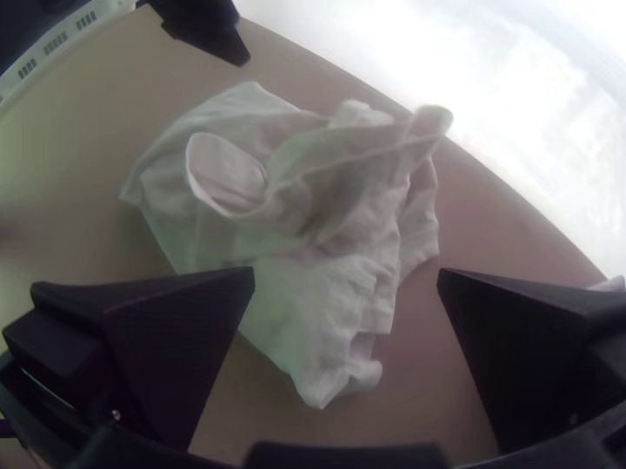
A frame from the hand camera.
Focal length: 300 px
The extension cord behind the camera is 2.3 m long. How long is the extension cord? 2.3 m
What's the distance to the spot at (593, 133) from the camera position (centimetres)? around 27.9 centimetres
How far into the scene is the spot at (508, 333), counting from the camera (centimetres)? around 5.9 centimetres
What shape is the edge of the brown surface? The edge of the brown surface is curved.
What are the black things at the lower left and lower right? They are the jaws of a gripper.
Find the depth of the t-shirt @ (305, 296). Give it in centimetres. around 18.9 centimetres
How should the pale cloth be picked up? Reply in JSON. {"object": "pale cloth", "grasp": "pinch a raised fold", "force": "gentle", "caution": "lift slowly so it does not slip or snag"}
